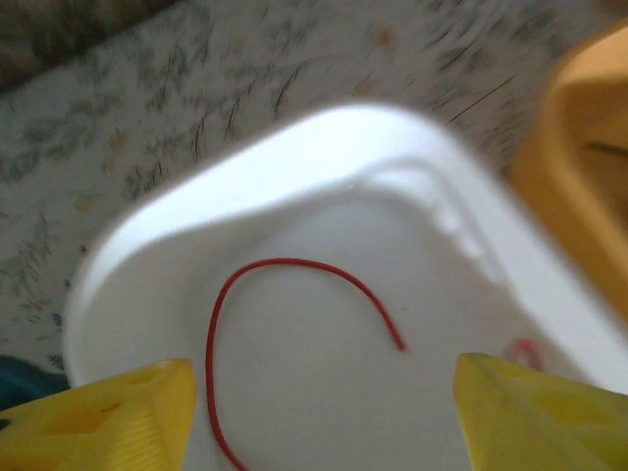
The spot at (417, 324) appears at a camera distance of 18.4 cm.
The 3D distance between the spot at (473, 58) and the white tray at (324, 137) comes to 12.8 cm.
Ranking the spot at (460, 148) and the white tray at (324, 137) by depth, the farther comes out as the white tray at (324, 137).
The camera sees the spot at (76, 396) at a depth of 7.3 cm.
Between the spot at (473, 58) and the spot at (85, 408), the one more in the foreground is the spot at (85, 408).
